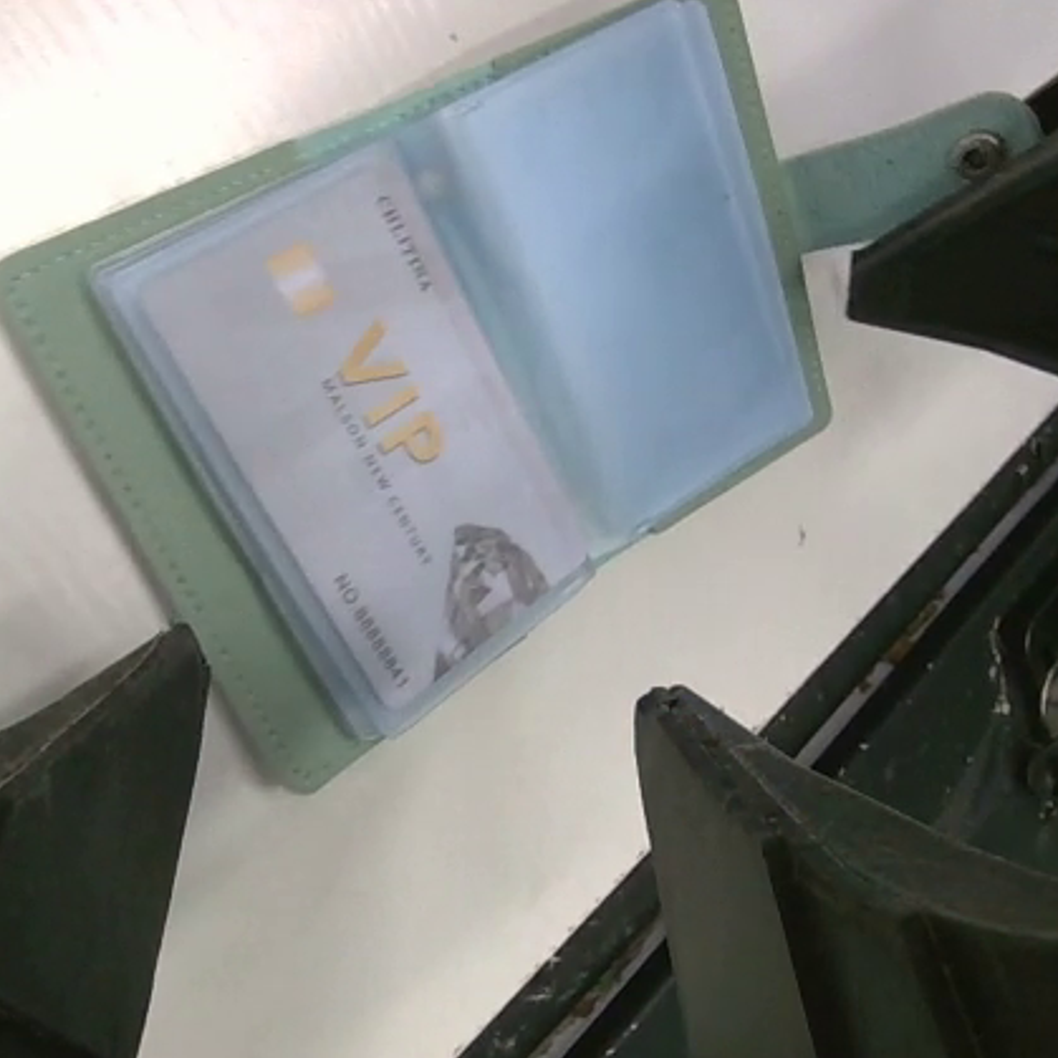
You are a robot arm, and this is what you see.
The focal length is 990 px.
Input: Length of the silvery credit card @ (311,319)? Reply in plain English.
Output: It's about 9.3 cm long.
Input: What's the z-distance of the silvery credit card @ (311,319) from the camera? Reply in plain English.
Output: Approximately 17.2 cm.
